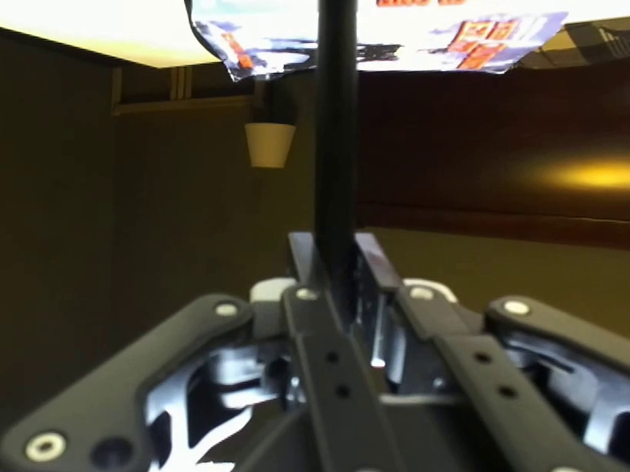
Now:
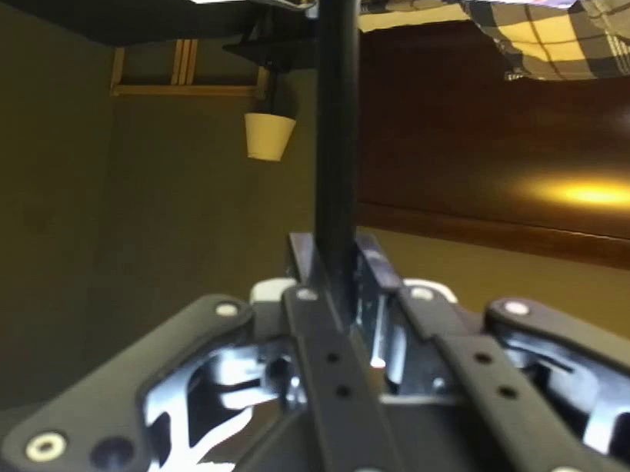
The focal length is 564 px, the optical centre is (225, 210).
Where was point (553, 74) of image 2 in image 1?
[547, 64]
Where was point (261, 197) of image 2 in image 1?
[269, 205]
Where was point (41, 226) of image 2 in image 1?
[55, 250]
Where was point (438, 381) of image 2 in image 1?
on the gripper
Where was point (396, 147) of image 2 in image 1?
[397, 145]
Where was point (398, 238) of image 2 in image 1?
[404, 235]
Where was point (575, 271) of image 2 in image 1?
[589, 257]
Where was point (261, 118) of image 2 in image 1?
[261, 127]
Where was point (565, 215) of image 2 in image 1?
[574, 201]
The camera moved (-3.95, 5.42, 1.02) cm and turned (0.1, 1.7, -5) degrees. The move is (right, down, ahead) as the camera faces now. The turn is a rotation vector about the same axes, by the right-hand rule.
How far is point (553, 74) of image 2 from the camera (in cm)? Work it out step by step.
In image 1: (547, 64)
Lens distortion: small
Corrected for the turn = (547, 64) rotated by (-0.1, -1.7, 5) degrees = (536, 95)
Disparity in y = 95 - 74 = 21 px
Pixels from centre = 95 - 210 = -115 px
Depth = (focal length · move down - pixels from centre · move ahead) / disparity = (564 · 5.42 - (-115) · 1.02) / 21 = (3056.88 - (-117.3)) / 21 = 3174.18 / 21 = 151.2 cm
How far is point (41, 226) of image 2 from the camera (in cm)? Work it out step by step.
In image 1: (55, 250)
Lens distortion: small
Corrected for the turn = (55, 250) rotated by (-0.1, -1.7, 5) degrees = (34, 236)
Disparity in y = 236 - 226 = 10 px
Pixels from centre = 236 - 210 = 26 px
Depth = (focal length · move down - pixels from centre · move ahead) / disparity = (564 · 5.42 - 26 · 1.02) / 10 = (3056.88 - 26.52) / 10 = 3030.36 / 10 = 303.0 cm
